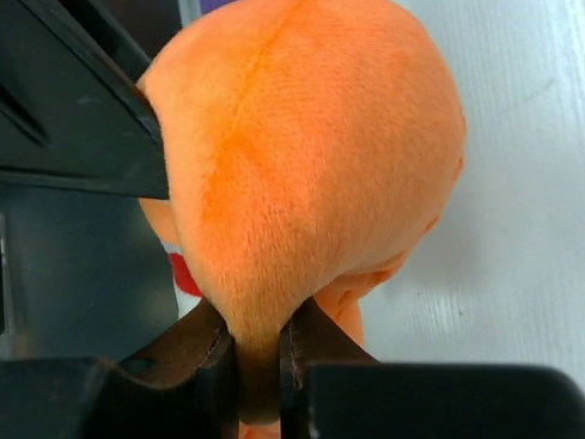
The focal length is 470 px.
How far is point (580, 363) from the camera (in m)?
0.300
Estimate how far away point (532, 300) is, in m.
0.313
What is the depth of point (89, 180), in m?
0.113
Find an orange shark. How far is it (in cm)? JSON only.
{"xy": [303, 152], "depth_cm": 9.2}
